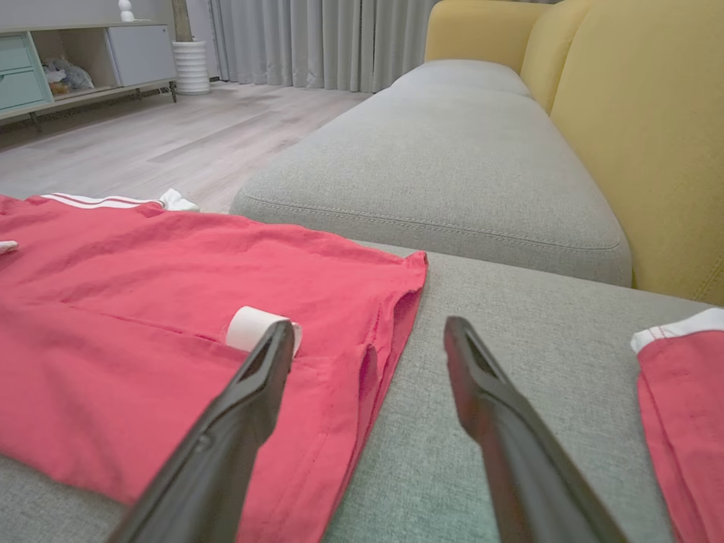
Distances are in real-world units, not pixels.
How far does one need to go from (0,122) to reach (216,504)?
97.16 inches

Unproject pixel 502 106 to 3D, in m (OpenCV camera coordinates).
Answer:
(0.360, -0.420, 0.979)

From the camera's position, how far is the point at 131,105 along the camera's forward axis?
268.2 cm

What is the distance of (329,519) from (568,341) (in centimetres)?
17.3

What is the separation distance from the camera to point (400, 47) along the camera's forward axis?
3.222 meters

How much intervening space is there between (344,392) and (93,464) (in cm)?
10.5

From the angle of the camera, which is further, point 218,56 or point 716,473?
point 218,56

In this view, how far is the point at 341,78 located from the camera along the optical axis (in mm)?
3451

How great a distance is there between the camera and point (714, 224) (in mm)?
369

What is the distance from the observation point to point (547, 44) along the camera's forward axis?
1497 mm

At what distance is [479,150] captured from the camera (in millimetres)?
619

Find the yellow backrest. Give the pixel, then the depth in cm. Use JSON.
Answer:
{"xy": [710, 151], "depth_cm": 39.0}

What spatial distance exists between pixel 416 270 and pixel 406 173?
0.972 ft

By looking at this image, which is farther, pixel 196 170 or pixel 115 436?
pixel 196 170

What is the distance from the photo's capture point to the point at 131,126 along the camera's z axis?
2.188 meters

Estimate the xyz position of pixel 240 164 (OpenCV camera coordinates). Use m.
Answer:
(-0.536, -0.474, 1.691)

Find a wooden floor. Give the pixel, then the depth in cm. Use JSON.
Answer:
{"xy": [144, 143], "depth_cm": 191.6}

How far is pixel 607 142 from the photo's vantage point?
680 millimetres

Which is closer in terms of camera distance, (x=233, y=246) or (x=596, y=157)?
(x=233, y=246)
